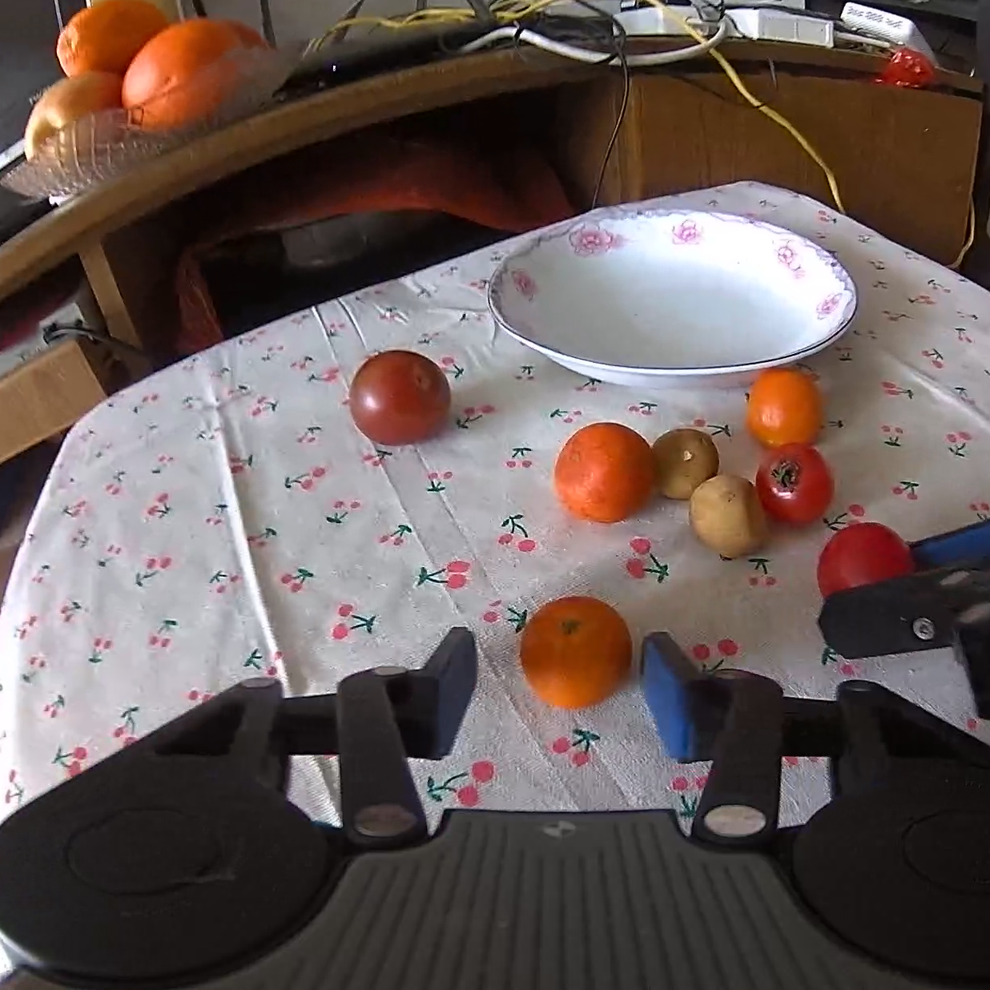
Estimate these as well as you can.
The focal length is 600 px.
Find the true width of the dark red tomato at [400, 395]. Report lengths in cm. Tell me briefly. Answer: Somewhere near 4.2 centimetres.
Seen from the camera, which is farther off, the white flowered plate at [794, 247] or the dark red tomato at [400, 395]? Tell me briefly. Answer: The white flowered plate, by depth.
